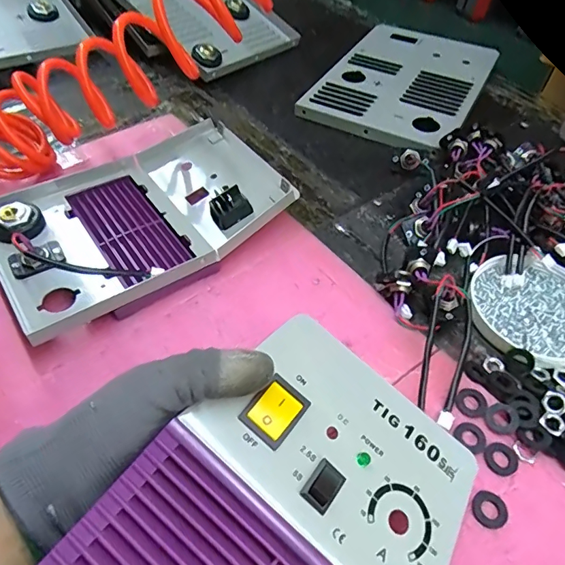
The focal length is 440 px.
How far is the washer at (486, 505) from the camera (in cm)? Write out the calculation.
Edges: (489, 491), (489, 529)
Physical size: about 2.2 cm
Size in the image = 529 - 491 = 38 px
Distance from the camera = focal length * physical size / size in the image = 440 * 2.2 / 38 = 25.5 cm
